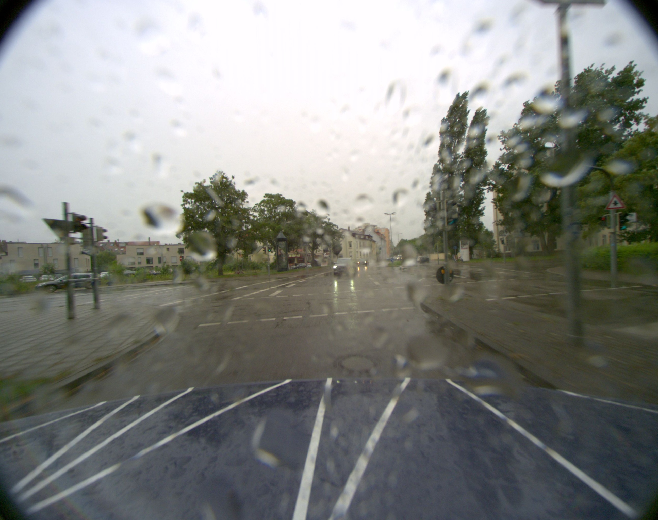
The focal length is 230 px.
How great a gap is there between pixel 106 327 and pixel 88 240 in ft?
16.2

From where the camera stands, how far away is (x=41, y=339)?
17.5 ft

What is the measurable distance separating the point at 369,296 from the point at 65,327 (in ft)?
31.5

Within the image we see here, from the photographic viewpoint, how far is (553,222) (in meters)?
33.6

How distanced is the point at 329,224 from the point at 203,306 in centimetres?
3364

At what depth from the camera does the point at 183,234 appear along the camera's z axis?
2732 centimetres

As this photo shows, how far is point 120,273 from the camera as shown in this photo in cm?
4469

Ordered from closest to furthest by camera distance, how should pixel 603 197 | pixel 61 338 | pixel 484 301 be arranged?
1. pixel 61 338
2. pixel 484 301
3. pixel 603 197

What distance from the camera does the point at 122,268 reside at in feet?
140

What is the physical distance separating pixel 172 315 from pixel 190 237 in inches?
779

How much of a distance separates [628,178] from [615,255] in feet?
27.4

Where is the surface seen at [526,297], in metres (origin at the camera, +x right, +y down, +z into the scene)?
(6.96, 1.24, 8.21)

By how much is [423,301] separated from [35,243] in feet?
295

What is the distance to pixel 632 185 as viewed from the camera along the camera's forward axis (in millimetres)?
16279

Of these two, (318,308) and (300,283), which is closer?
(318,308)

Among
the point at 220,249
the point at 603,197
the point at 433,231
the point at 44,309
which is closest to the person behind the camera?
the point at 44,309

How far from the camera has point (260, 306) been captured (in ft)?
28.5

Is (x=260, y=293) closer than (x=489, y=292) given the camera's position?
No

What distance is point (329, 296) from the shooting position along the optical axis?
33.9 ft

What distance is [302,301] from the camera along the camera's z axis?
30.6 ft

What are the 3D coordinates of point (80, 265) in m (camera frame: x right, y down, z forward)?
(-66.55, 0.77, 61.56)

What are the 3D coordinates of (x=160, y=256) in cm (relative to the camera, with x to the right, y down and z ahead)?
(-5620, -198, 7632)

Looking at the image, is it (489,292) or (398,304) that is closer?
(398,304)
